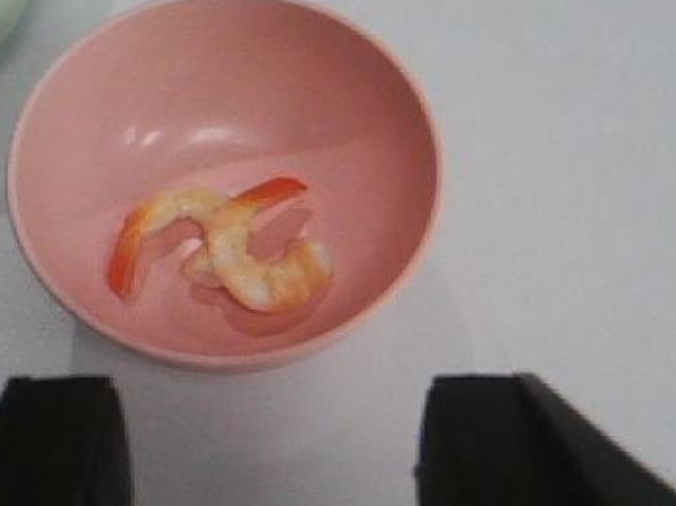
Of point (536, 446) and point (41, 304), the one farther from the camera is point (41, 304).
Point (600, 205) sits 362 mm from the camera.
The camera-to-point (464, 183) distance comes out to 362 mm.
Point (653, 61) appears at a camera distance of 392 mm.
